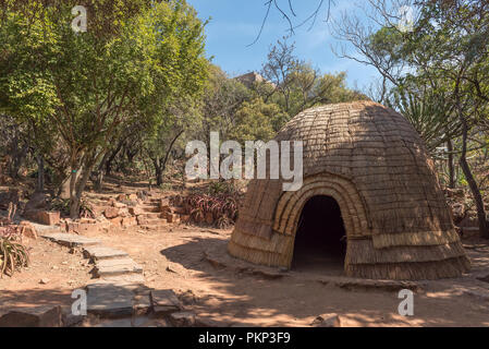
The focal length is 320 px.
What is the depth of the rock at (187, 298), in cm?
477.3
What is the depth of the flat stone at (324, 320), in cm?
372.9
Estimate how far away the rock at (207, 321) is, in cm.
388.3
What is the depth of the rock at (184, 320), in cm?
384.8
